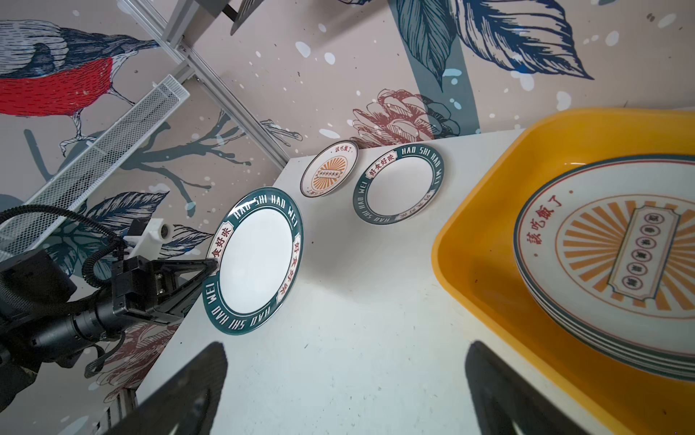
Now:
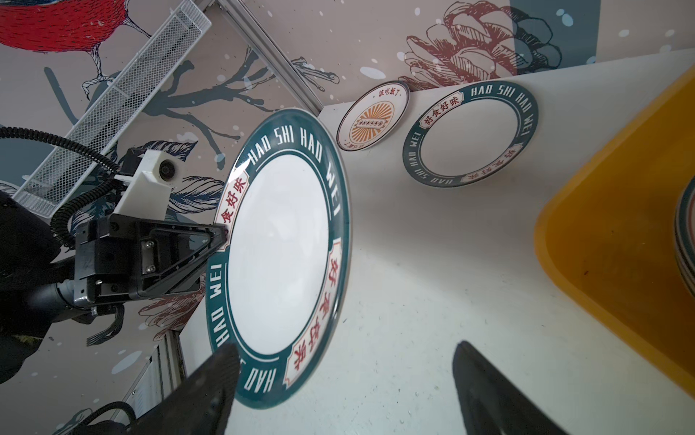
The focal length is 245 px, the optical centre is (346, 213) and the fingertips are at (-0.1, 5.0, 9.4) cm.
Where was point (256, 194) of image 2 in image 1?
[238, 237]
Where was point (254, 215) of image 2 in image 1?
[237, 250]
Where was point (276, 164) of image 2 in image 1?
[255, 216]
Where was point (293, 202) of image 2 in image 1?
[268, 241]
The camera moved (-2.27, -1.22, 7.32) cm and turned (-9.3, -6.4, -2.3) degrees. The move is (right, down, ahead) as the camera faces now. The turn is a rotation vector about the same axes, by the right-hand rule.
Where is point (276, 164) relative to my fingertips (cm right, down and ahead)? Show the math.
Same point in image 1: (255, 216)
Lens distortion: small
With the camera's turn undone = (255, 216) rotated by (9.3, 6.4, 2.3) degrees = (285, 173)
Shift in x = 285 - 276 = 9 px, too small to triangulate
Depth by eye ≈ 18.7 cm
Right of the camera ≈ -5.3 cm
Down from the camera ≈ -3.5 cm
From the fingertips = (right, down, depth) - fingertips = (-5.3, -3.5, 18.7) - (-0.1, 5.0, 9.4) = (-5.2, -8.5, 9.3) cm
Between the fingers? no
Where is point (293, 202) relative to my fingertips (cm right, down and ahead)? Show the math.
Same point in image 1: (268, 241)
Lens distortion: small
With the camera's turn undone = (268, 241) rotated by (9.3, 6.4, 2.3) degrees = (297, 198)
Shift in x = 297 - 293 = 4 px, too small to triangulate
Depth by eye ≈ 17.0 cm
Right of the camera = (x - centre x) · depth / focal length = (293 - 346) · 17.0 / 245 = -3.7 cm
Down from the camera = (y - centre y) · depth / focal length = (202 - 213) · 17.0 / 245 = -0.8 cm
From the fingertips = (right, down, depth) - fingertips = (-3.7, -0.8, 17.0) - (-0.1, 5.0, 9.4) = (-3.6, -5.8, 7.6) cm
Between the fingers? no
